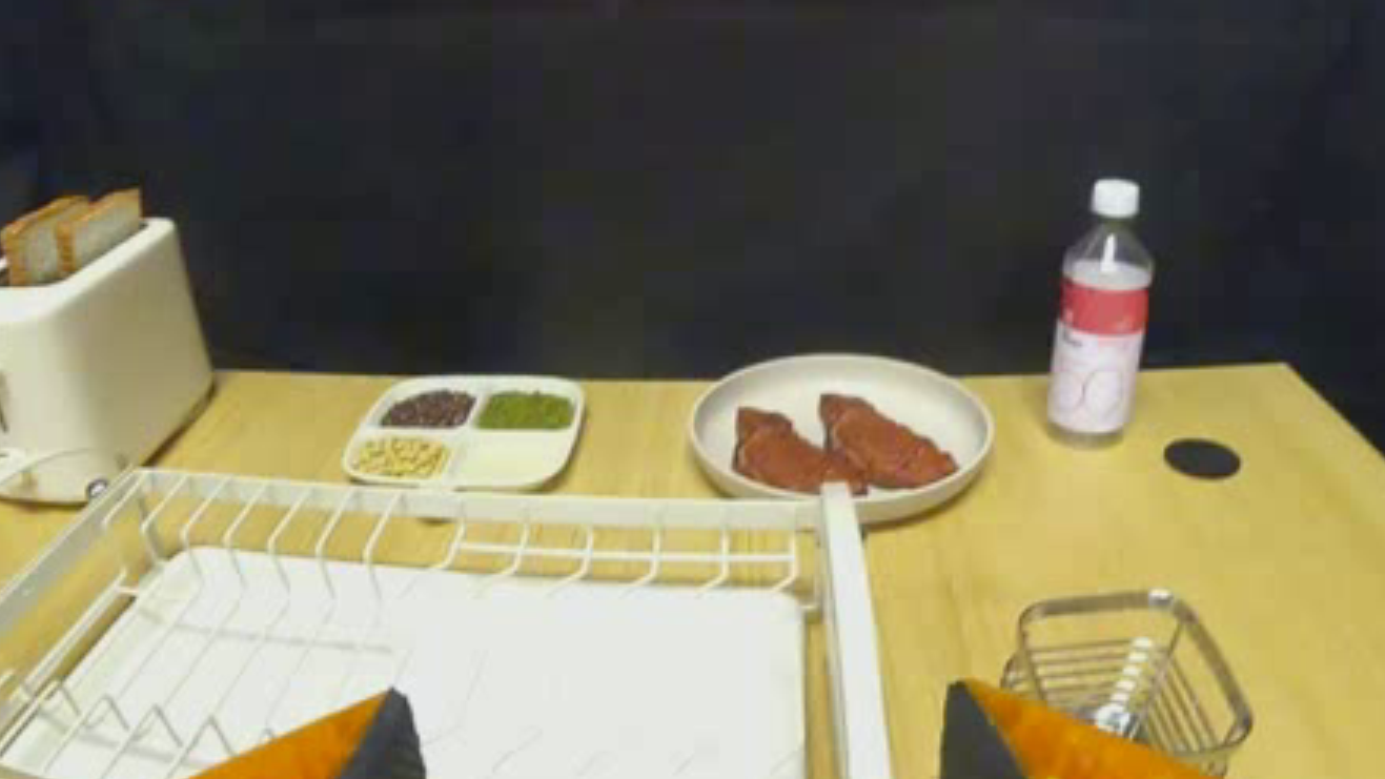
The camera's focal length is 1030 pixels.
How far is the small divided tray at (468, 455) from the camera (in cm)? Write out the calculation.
Physical span ≈ 14.7 cm
Edges: (354, 432), (578, 432)
Span in the image = 578 − 354 = 224 px
Depth = focal length × physical span ÷ span in the image = 1030 × 14.7 ÷ 224 = 67.6 cm
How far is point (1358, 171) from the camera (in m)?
0.701
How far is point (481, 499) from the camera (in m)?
0.468
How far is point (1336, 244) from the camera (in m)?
0.724
